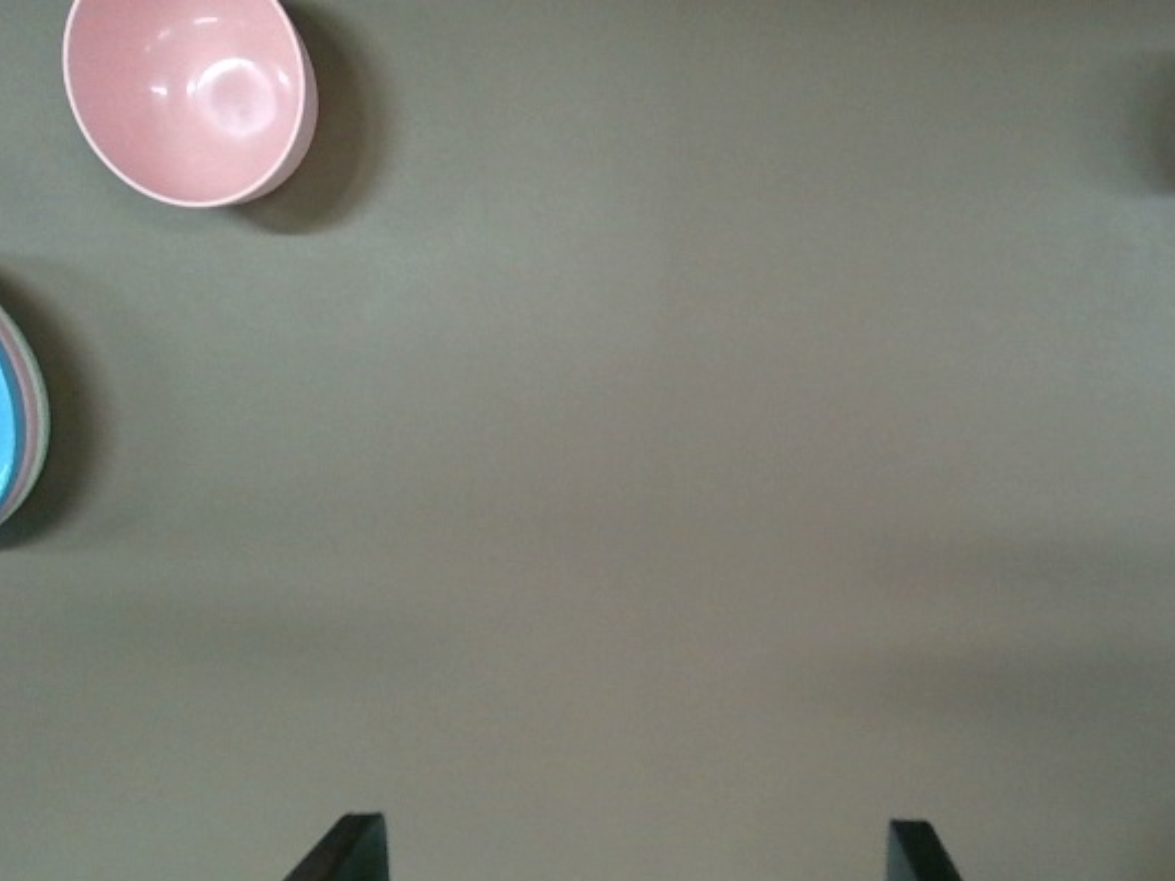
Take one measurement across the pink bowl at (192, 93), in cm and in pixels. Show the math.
Physical size ≈ 13.6 cm
Edge pixels: (71, 103), (315, 103)
Size in pixels = 315 − 71 = 244 px
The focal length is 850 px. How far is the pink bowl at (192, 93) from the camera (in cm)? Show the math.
Depth = focal length × physical size / size in pixels = 850 × 13.6 / 244 = 47.4 cm
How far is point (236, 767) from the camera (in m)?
0.615
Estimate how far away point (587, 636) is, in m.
0.580
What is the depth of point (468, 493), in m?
0.561
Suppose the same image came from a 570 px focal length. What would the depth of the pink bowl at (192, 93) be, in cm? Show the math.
Depth = focal length × physical size / size in pixels = 570 × 13.6 / 244 = 31.8 cm
